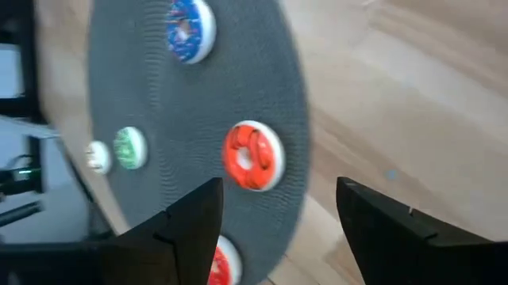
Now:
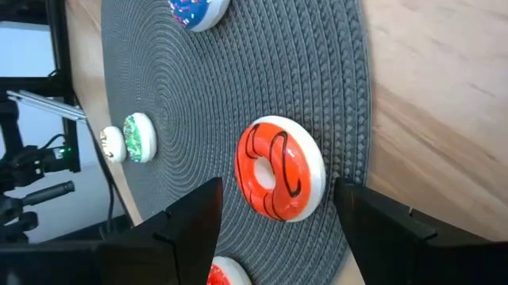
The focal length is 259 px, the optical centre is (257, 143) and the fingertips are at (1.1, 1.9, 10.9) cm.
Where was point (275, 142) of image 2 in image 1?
[251, 137]
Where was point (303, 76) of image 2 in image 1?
[267, 94]
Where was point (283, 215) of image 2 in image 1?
[258, 186]
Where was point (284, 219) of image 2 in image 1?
[259, 188]
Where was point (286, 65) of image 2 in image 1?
[254, 87]
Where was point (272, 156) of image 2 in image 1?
[250, 146]
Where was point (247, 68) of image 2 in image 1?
[227, 90]
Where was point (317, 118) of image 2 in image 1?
[277, 121]
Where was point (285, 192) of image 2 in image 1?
[259, 170]
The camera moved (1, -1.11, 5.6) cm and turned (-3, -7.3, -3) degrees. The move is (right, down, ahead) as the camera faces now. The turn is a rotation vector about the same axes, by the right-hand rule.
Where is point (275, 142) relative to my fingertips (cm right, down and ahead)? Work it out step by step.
In image 1: (251, 137)
Lens distortion: small
Corrected for the turn = (251, 137) rotated by (3, 7.3, 3) degrees = (285, 124)
Disparity in y = 124 − 142 = -18 px
Pixels from centre = 124 − 143 = -19 px
Depth = (focal length × move down − pixels from centre × move ahead) / disparity = (259 × (-1.11) − (-19) × 5.6) / (-18) = (-287.49 − (-106.4)) / (-18) = -181.09 / (-18) = 10.1 cm
Right of the camera = (x − centre x) × depth / focal length = (275 − 257) × 10.1 / 259 = 0.7 cm
Down from the camera = (y − centre y) × depth / focal length = (142 − 143) × 10.1 / 259 = 0.0 cm
From the fingertips = (right, down, depth) − fingertips = (0.7, 0.0, 10.1) − (1.1, 1.9, 10.9) = (-0.4, -1.9, -0.8) cm
Between the fingers? no
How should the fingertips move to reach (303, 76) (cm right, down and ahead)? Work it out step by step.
In image 1: (267, 94)
Lens distortion: small
Corrected for the turn = (267, 94) rotated by (3, 7.3, 3) degrees = (304, 80)
Disparity in y = 80 − 76 = 4 px, too small to triangulate
Estimated depth ≈ 10.9 cm
Right of the camera = (x − centre x) × depth / focal length = (303 − 257) × 10.9 / 259 = 1.9 cm
Down from the camera = (y − centre y) × depth / focal length = (76 − 143) × 10.9 / 259 = -2.8 cm
From the fingertips = (right, down, depth) − fingertips = (1.9, -2.8, 10.9) − (1.1, 1.9, 10.9) = (0.8, -4.7, 0.0) cm
Between the fingers? no
